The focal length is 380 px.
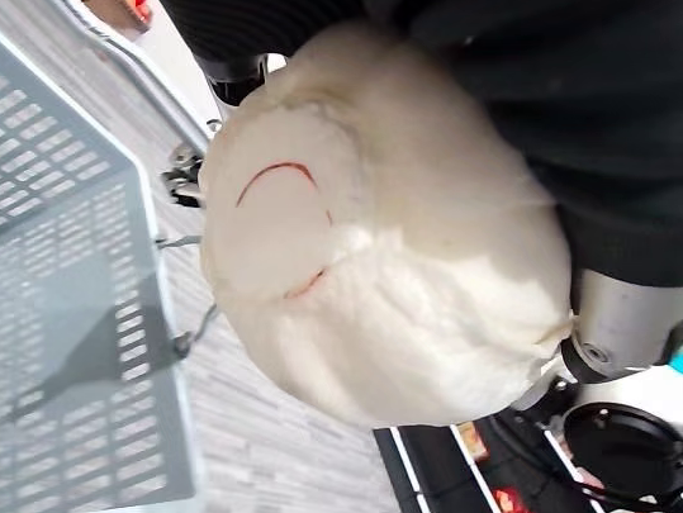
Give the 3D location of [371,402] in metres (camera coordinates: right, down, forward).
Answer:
(0.007, 0.033, 0.086)

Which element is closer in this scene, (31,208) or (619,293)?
(619,293)

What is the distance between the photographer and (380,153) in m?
0.08

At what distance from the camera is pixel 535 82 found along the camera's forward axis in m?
0.05

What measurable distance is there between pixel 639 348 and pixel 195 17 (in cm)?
12.7

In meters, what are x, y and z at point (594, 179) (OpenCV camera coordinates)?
(0.041, -0.012, 0.060)

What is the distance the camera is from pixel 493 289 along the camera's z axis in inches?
2.95

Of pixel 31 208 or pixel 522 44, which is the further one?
pixel 31 208

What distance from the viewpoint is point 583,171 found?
60mm

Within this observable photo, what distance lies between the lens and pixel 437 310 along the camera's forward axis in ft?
0.25

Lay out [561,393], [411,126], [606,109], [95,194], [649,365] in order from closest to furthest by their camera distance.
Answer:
[606,109], [411,126], [649,365], [561,393], [95,194]

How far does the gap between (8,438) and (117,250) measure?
16.1 centimetres

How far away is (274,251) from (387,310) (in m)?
0.03

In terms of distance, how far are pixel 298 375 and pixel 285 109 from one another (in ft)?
0.19

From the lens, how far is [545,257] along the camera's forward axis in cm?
7.7

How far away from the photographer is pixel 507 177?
6.9 cm

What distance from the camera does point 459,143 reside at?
0.230 feet

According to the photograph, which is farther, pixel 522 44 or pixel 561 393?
pixel 561 393

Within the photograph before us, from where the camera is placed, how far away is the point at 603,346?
9.1 centimetres

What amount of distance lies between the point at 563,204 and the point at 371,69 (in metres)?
0.04

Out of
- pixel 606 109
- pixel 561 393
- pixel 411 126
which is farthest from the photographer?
pixel 561 393

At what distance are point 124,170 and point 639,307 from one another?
16.70 inches

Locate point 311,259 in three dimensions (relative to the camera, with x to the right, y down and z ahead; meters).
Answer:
(-0.006, 0.001, 0.080)
